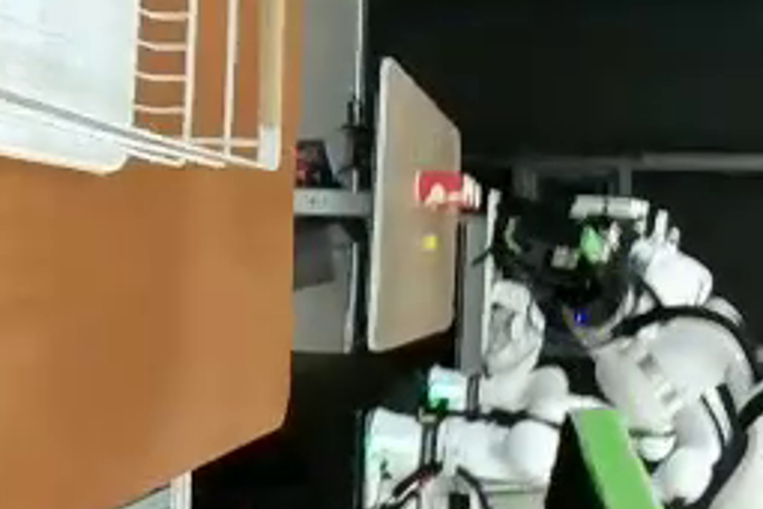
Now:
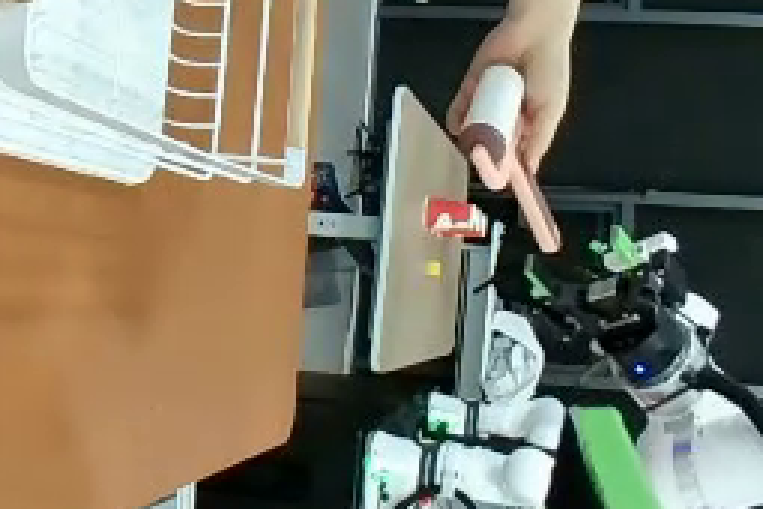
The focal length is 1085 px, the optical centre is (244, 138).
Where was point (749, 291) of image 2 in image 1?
[749, 253]
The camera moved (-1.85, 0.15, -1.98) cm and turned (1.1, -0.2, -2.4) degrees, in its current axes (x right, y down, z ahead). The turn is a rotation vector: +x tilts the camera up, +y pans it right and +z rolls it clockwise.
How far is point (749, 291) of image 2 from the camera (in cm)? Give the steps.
Same point in image 1: (749, 253)
Lens distortion: too large to triangulate
Estimated depth: about 287.6 cm
